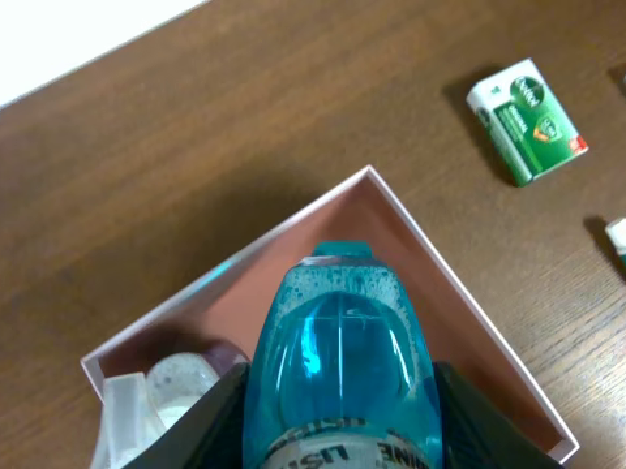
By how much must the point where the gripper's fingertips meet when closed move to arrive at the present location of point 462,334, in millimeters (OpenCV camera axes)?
(106, 42, 217)

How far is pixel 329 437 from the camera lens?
0.066 meters

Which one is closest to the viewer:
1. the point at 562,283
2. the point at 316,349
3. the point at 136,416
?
the point at 316,349

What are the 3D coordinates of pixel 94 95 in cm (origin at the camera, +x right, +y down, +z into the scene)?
(-18.2, -11.6, 36.8)

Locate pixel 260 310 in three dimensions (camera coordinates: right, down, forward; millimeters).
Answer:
(-40, 58, 327)

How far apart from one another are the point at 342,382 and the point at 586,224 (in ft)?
1.093

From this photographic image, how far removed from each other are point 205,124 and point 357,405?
0.326 metres

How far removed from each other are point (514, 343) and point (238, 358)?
0.673 feet

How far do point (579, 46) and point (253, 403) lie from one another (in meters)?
0.420

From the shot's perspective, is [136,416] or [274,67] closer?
[136,416]

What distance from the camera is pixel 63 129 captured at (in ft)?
1.191

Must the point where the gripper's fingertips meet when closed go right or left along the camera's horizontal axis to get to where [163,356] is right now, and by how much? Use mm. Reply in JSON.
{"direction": "left", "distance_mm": 115}

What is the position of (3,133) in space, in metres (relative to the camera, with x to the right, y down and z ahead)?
(-0.253, -0.083, 0.365)

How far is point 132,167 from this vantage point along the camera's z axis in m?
0.353

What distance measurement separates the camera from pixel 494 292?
31.8cm

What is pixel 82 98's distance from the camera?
0.368 metres

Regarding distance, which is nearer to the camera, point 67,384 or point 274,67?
point 67,384

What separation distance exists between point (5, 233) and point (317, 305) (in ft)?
1.180

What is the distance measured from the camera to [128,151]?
1.168 ft

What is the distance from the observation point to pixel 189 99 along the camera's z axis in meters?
0.362

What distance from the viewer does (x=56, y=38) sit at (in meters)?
0.344

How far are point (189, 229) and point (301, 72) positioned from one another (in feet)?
0.533

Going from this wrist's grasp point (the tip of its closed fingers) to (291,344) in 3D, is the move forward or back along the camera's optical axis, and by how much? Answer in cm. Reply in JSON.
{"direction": "back", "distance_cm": 1.8}

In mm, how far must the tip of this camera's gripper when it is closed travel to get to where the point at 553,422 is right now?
189

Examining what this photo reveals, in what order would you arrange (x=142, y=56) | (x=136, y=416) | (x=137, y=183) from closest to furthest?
(x=136, y=416)
(x=137, y=183)
(x=142, y=56)

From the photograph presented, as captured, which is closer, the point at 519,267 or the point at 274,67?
the point at 519,267

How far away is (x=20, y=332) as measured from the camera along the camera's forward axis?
13.05 inches
